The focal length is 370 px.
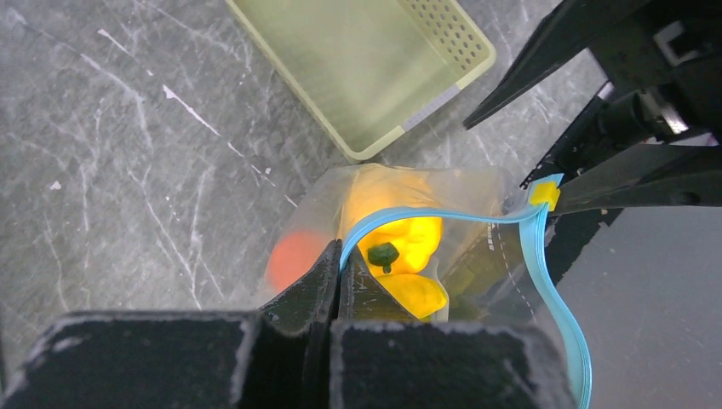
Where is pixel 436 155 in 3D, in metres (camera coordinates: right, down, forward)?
(0.100, -0.067, 0.482)

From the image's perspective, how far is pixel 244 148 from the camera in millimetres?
467

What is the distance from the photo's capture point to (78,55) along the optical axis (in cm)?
46.7

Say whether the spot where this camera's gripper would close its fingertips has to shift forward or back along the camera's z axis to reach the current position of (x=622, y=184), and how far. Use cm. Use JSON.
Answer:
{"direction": "forward", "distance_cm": 3.0}

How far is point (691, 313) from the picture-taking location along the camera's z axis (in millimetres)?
478

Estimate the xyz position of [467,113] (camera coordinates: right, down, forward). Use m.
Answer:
(0.143, -0.125, 0.491)

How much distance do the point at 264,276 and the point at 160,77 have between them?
0.289 meters

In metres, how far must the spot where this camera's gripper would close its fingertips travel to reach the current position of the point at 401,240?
0.088

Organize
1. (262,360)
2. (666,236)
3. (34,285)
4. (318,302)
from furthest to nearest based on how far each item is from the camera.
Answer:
(666,236) > (34,285) > (318,302) > (262,360)

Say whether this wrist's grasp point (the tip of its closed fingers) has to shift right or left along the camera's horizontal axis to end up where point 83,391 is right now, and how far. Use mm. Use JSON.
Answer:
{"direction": "left", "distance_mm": 17}

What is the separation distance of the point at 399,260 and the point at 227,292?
0.293m

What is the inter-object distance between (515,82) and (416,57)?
33.9cm

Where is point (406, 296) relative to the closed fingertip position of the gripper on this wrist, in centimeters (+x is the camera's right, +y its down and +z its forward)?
(3.4, 3.6, 7.2)

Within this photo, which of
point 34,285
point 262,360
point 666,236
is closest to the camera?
point 262,360

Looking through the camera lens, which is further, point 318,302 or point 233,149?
point 233,149

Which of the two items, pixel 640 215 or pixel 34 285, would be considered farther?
pixel 640 215

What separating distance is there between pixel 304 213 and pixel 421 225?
0.806ft

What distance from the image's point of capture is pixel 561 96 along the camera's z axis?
502mm

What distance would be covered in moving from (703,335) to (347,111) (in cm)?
55.0

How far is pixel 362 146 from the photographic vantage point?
47.6 centimetres

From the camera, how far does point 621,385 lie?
462 millimetres

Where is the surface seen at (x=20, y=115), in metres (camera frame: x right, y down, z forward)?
(-0.424, -0.114, 0.454)

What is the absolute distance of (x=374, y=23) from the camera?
497 mm

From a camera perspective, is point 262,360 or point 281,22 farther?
point 281,22

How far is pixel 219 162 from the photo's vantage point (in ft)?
1.519

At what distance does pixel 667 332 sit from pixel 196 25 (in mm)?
736

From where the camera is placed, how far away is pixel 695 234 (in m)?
0.489
